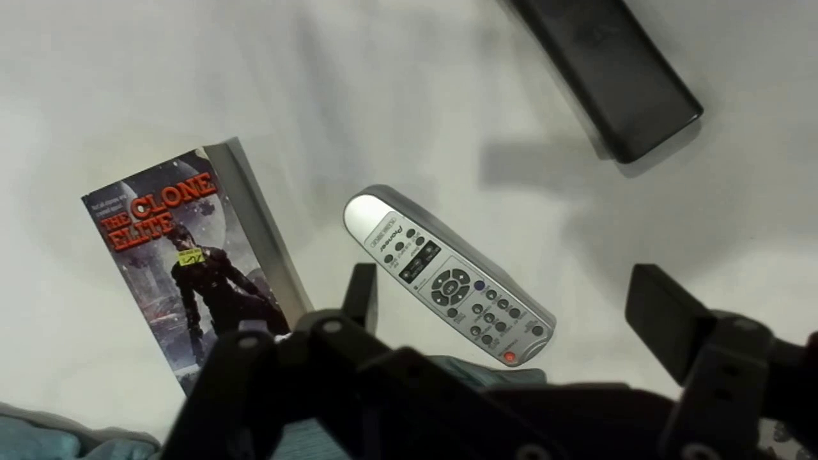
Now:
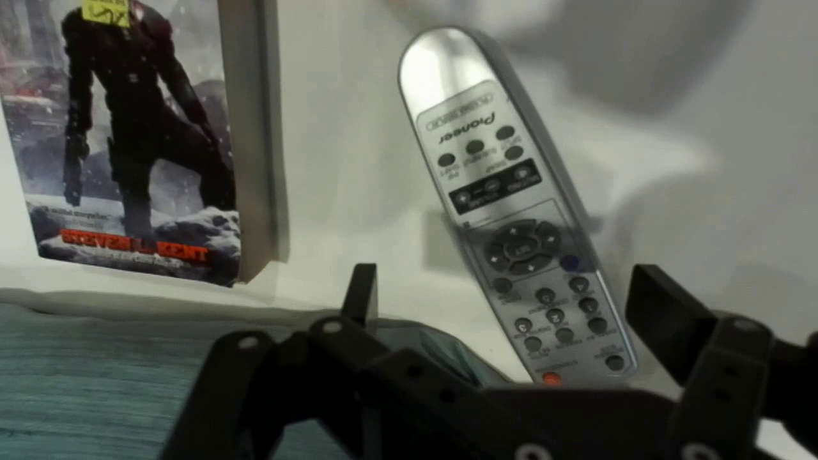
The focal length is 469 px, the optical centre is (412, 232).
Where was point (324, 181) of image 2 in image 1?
[332, 295]
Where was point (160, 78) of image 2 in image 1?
[227, 279]
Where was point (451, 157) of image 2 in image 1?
[390, 256]
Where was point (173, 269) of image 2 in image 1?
hidden
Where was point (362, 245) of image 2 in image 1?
hidden
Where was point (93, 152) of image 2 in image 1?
[205, 332]
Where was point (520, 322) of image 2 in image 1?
[473, 330]
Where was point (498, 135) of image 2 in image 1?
[408, 235]
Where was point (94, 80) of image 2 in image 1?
[195, 294]
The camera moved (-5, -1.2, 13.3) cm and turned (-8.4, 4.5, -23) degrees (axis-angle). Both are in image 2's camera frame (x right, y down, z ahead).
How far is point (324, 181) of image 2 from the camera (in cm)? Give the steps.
Same point in image 1: (332, 295)
Lens distortion: small
Without the rotation = (332, 295) rotated by (8.4, -4.5, 23) degrees = (290, 184)
Shift in x = 290 − 324 = -34 px
Pixels from centre = 290 − 412 = -122 px
Depth = (focal length × move right − pixels from centre × move ahead) ÷ shift = (469 × (-5) − (-122) × 13.3) ÷ (-34) = (-2345 − (-1622.6)) ÷ (-34) = -722.4 ÷ (-34) = 21.2 cm
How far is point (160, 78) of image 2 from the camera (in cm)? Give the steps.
Same point in image 1: (227, 279)
Lens distortion: small
Without the rotation = (227, 279) rotated by (8.4, -4.5, 23) degrees = (192, 125)
Shift in y = 125 − 78 = 47 px
Pixels from centre = 125 − 232 = -107 px
Depth = (focal length × move down − pixels from centre × move ahead) ÷ shift = (469 × (-1.2) − (-107) × 13.3) ÷ 47 = (-562.8 − (-1423.1)) ÷ 47 = 860.3 ÷ 47 = 18.3 cm
